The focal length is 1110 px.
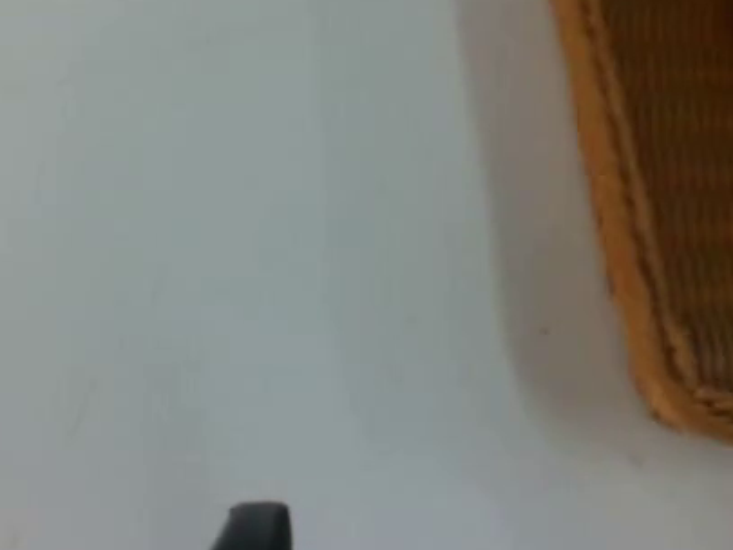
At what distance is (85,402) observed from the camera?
16.47 inches

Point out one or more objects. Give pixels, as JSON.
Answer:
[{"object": "basket", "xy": [661, 214]}]

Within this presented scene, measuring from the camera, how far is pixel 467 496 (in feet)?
1.382

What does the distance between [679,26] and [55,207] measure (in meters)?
0.302

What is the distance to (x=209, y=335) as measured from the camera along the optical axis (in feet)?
1.439

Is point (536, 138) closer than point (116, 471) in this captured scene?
No

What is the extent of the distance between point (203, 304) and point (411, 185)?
4.24 inches

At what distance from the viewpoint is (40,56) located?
1.613 ft

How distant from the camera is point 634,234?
411 millimetres

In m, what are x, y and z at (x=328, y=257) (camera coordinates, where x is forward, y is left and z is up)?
(0.463, 0.016, 0.007)

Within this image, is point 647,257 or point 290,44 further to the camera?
point 290,44

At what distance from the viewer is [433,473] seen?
424 mm

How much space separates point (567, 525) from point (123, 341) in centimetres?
18.4

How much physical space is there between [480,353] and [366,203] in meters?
0.082

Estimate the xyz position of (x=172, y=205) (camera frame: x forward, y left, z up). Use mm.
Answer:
(465, 82, 29)

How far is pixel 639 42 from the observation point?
528 mm

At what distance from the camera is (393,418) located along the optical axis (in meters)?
0.432
